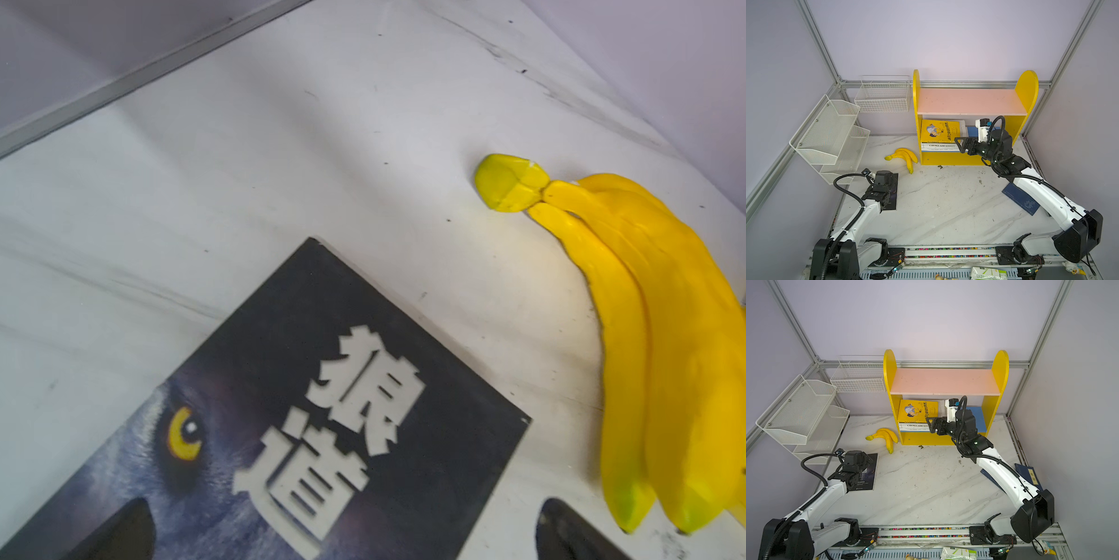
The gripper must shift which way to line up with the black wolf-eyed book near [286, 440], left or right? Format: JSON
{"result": "left"}
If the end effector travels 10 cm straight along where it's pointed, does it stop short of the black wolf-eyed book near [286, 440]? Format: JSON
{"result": false}
